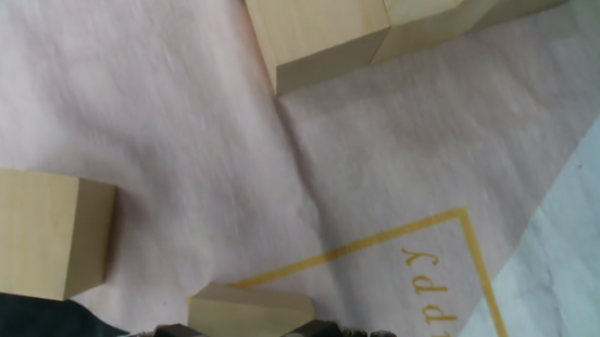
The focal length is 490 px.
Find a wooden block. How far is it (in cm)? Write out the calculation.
Position in the image: (36, 216)
Edge pixels: (24, 295), (40, 173)
Apparent size = sqrt((40 - 24)^2 + (295 - 173)^2) = 123 px
Real size ≈ 5.9 cm
Depth = focal length * real size / apparent size = 490 * 5.9 / 123 = 23.5 cm
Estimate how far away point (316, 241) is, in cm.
28.9
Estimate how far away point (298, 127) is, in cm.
29.5
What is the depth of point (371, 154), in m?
0.29
